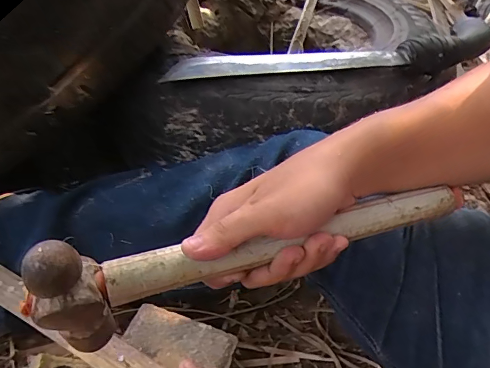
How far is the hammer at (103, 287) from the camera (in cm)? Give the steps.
Edges: (22, 268), (454, 210)
Physical size across the line of sight ≈ 28.1 cm
Size in the image = sqrt((454 - 22)^2 + (268 - 210)^2) = 436 px
Focal length ≈ 400 px
Distance = focal length * physical size / size in the image = 400 * 28.1 / 436 = 25.8 cm
